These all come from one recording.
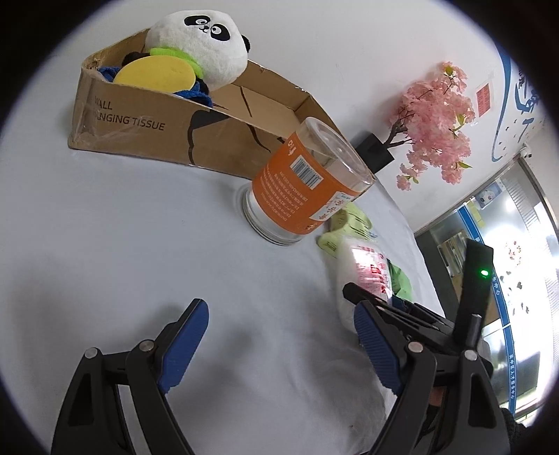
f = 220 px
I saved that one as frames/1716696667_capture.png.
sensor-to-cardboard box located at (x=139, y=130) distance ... 14 cm
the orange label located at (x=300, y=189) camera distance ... 17 cm
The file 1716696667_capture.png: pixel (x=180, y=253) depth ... 16 cm
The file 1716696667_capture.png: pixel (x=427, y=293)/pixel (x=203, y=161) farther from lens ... pixel (x=427, y=293)
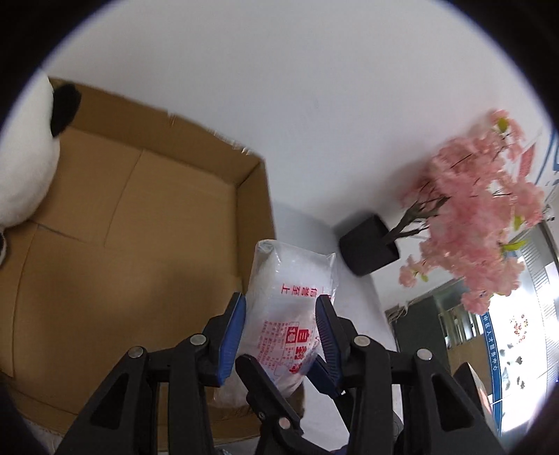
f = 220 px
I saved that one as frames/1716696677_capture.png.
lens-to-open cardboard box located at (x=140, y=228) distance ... 21 cm
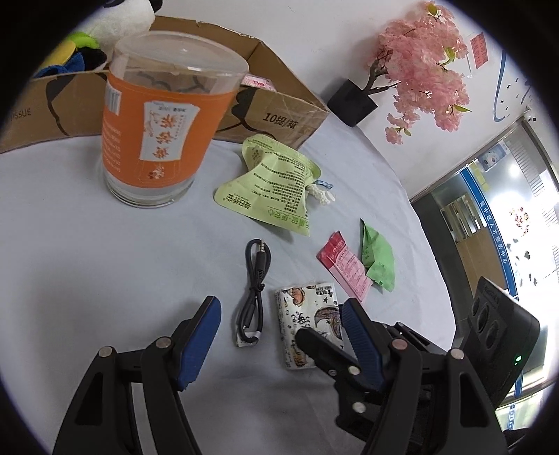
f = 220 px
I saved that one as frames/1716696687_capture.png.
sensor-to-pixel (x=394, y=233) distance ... 37 cm
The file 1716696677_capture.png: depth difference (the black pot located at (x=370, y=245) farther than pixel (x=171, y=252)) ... 25 cm
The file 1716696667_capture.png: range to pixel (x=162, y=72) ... 14 cm
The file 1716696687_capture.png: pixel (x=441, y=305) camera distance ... 40 cm
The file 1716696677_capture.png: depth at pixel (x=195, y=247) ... 25 cm
